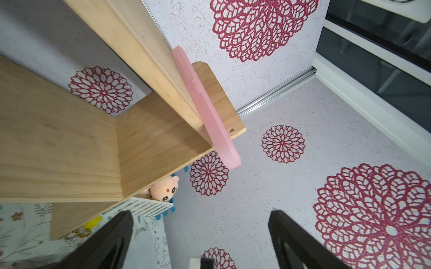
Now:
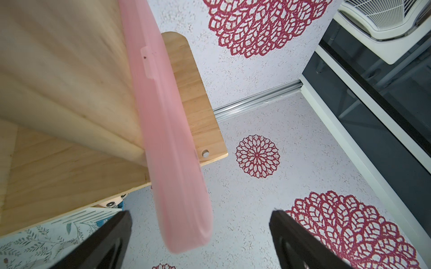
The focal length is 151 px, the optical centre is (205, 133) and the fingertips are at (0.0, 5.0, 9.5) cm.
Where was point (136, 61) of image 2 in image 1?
[190, 87]
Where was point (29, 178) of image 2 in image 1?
[131, 165]
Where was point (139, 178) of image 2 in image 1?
[194, 153]
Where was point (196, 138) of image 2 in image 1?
[225, 123]
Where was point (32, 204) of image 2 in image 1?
[137, 178]
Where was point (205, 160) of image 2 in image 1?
[233, 134]
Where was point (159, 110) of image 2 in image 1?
[206, 106]
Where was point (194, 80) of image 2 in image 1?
[217, 89]
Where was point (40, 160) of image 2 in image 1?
[135, 155]
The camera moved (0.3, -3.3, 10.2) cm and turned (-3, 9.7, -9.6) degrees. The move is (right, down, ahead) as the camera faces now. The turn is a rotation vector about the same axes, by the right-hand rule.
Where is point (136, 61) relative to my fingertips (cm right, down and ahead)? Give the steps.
Match in image 1: (190, 87)
Lens distortion: small
With the camera's turn undone = (190, 87) rotated by (3, -9.7, 9.6) degrees = (172, 73)
Parallax in x = 172 - 136 = 36 px
Pixels from centre = 172 - 205 = -33 px
Depth = (focal length * move right - pixels from centre * move ahead) / parallax = (151 * 0.3 - (-33) * 10.2) / 36 = (45.3 - (-336.6)) / 36 = 381.9 / 36 = 10.6 cm
Right of the camera: about -4.8 cm
Down from the camera: about -4.7 cm
Offset = (right, down, depth) - fingertips = (-4.8, -4.7, 10.6) - (0.0, 5.0, 9.5) = (-4.8, -9.7, 1.1) cm
Between the fingers? no
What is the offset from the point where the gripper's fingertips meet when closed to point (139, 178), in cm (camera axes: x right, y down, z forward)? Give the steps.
Match in image 1: (194, 153)
Lens distortion: small
With the camera's turn undone = (194, 153) rotated by (3, -9.7, 9.6) degrees = (165, 141)
Parallax in y = 141 - 178 = -37 px
Pixels from centre = 141 - 133 = 8 px
Depth = (focal length * move down - pixels from centre * move ahead) / parallax = (151 * (-3.3) - 8 * 10.2) / (-37) = (-498.3 - 81.6) / (-37) = -579.9 / (-37) = 15.7 cm
Right of the camera: about -6.8 cm
Down from the camera: about 4.4 cm
Offset = (right, down, depth) - fingertips = (-6.8, 4.4, 15.7) - (0.0, 5.0, 9.5) = (-6.8, -0.6, 6.2) cm
Between the fingers? no
